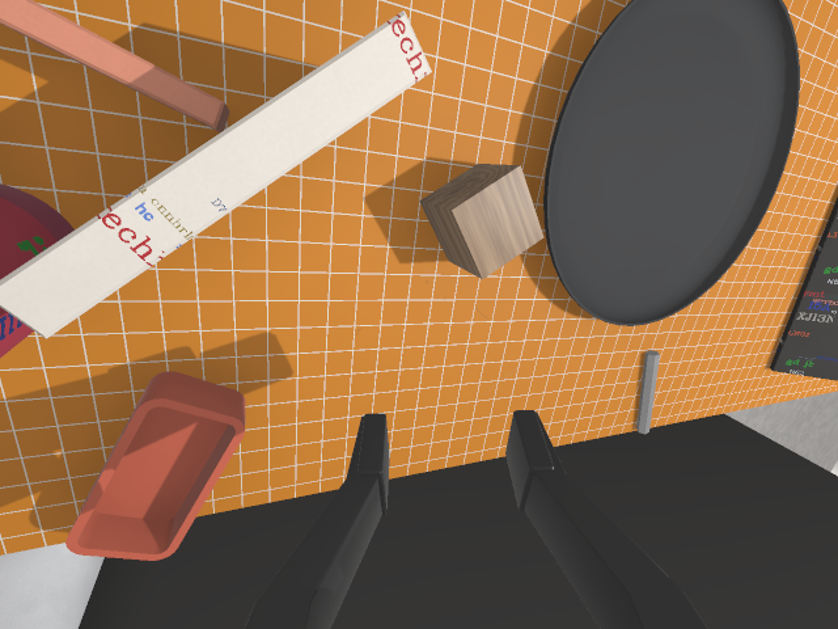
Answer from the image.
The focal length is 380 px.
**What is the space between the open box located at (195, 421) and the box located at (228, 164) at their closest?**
About 45 mm.

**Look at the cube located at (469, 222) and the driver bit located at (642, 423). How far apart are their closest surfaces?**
About 156 mm.

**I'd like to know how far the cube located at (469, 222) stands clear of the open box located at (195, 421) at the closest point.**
About 111 mm.

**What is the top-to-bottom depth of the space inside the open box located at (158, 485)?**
About 17 mm.

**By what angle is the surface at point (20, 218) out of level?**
About 90°.

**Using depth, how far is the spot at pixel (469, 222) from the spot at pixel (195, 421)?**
About 139 mm.

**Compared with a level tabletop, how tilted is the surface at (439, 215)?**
About 90°.

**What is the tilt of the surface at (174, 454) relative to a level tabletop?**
About 0°.

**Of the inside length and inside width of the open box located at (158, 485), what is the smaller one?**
About 31 mm.

